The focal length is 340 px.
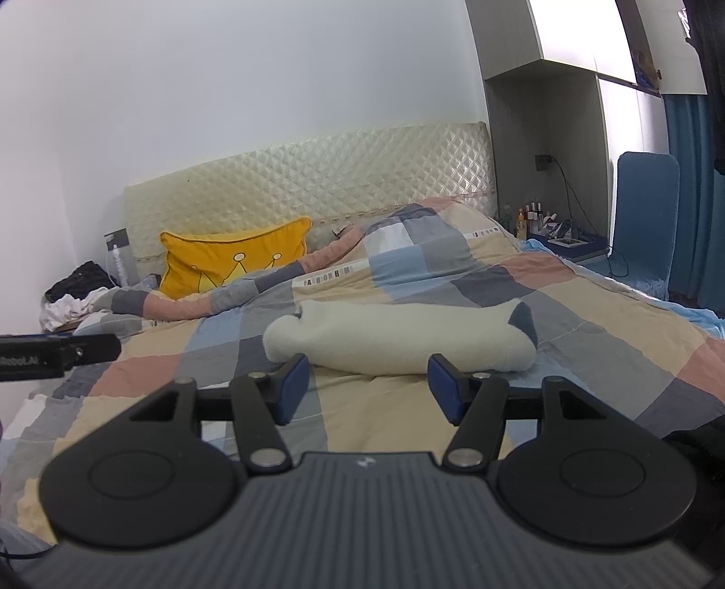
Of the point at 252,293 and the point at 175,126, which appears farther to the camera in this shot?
the point at 175,126

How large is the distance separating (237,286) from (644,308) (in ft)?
3.724

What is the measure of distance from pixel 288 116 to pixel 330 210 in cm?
48.5

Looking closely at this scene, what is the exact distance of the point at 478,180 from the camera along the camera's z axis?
1.465 m

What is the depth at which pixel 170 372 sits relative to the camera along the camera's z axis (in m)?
0.681

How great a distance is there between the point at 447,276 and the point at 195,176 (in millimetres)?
1145

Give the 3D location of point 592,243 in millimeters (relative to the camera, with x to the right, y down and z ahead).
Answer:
(923, -152, 1157)

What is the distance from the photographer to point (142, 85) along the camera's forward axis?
1.145 metres

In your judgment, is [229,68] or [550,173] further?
[550,173]

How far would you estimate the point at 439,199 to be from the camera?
4.249ft

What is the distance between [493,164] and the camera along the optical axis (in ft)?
4.833

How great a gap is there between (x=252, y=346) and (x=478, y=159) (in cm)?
127.5

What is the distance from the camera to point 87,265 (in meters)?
1.322

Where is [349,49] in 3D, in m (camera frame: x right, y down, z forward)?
(-0.098, -1.070, 1.277)

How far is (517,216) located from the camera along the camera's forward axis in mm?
1467

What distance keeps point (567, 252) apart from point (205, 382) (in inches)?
48.03

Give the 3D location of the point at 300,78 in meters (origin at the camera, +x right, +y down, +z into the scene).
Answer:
(-0.318, -0.916, 1.292)

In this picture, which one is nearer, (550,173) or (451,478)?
(451,478)

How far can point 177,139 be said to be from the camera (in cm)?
127.9

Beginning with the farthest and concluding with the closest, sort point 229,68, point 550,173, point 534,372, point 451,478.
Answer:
point 550,173, point 229,68, point 534,372, point 451,478

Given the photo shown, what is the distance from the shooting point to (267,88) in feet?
4.210

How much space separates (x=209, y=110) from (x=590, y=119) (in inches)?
69.57

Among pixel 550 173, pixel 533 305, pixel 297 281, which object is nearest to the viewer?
pixel 533 305
